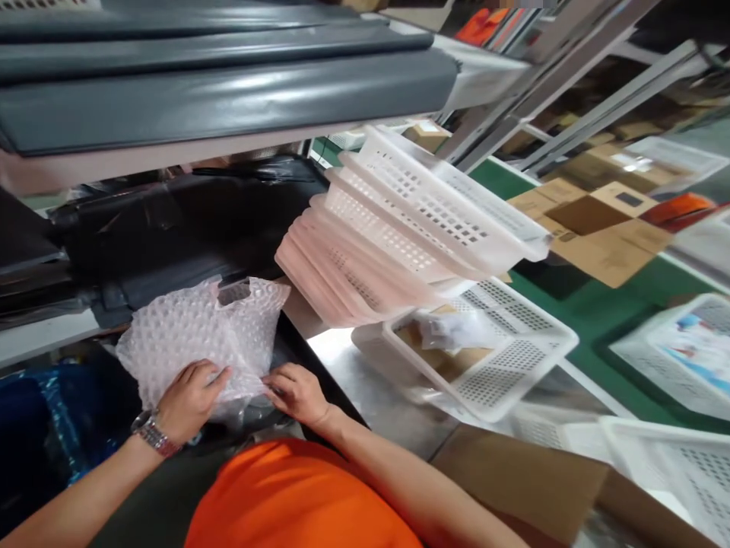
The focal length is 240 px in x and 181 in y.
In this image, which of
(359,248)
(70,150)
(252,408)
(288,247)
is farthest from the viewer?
(252,408)

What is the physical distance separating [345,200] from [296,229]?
126 mm

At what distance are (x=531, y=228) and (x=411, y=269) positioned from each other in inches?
15.21

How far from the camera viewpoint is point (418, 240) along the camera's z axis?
0.354 metres

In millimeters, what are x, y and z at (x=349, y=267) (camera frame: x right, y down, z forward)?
(-28, -16, 461)

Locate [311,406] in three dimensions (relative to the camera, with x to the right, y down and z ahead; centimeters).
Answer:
(-8.4, 28.9, 39.4)

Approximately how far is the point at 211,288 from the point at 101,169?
1.224 ft

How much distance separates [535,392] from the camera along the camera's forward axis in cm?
93.6

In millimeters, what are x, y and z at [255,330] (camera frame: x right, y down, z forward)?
(-253, 185, 538)

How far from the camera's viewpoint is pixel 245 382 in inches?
15.03

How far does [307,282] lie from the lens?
53.1 centimetres

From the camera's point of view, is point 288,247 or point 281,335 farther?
point 281,335

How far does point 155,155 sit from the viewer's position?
0.598ft

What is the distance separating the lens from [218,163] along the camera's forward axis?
32.65 inches

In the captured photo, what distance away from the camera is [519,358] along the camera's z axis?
0.847 metres

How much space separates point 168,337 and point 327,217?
456 millimetres

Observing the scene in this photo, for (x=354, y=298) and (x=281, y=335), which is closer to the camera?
(x=354, y=298)

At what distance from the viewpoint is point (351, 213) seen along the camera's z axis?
1.334 feet

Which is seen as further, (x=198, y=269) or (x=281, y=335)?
(x=281, y=335)

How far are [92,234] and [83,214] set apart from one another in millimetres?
132

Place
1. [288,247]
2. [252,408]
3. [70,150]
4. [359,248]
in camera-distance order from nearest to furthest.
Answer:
[70,150] → [359,248] → [288,247] → [252,408]

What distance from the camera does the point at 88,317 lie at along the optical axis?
1.397 ft

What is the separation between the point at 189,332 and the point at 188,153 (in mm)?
424
